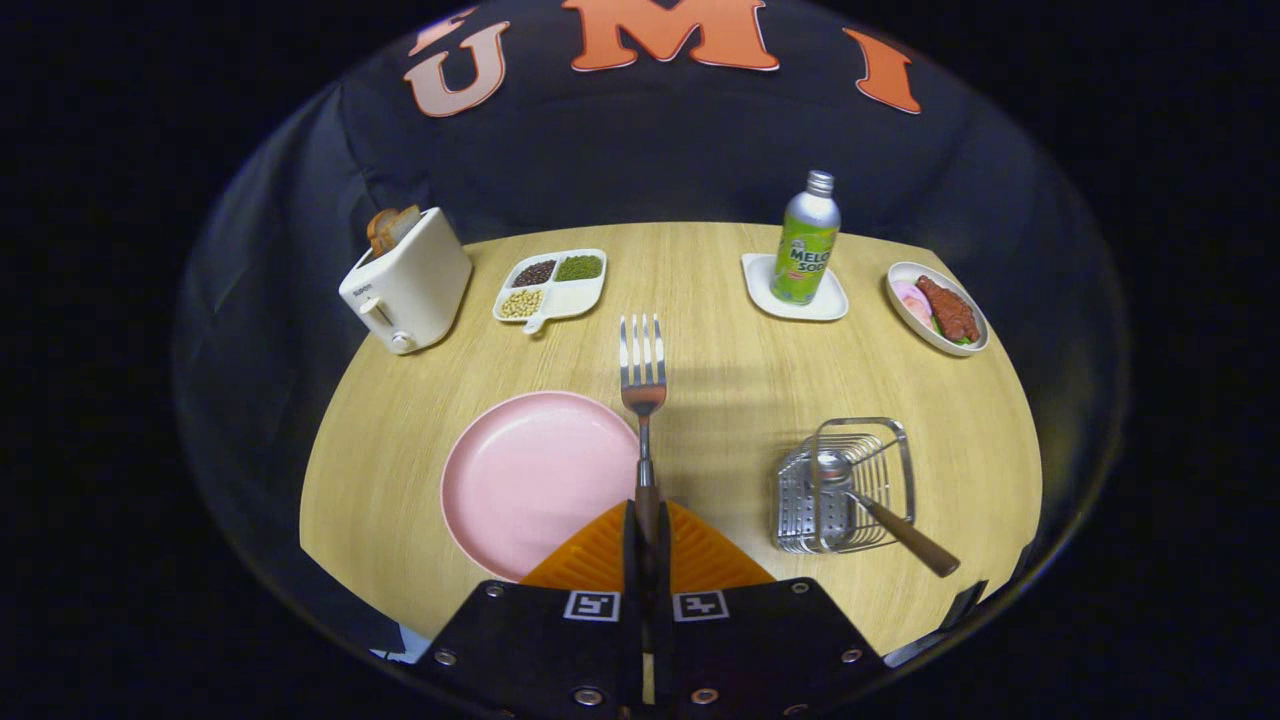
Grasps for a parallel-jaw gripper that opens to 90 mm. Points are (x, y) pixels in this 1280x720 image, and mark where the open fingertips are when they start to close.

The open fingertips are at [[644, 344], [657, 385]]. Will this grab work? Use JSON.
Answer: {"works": false, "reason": "too_narrow"}

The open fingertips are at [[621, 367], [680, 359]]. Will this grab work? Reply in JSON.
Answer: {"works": true}

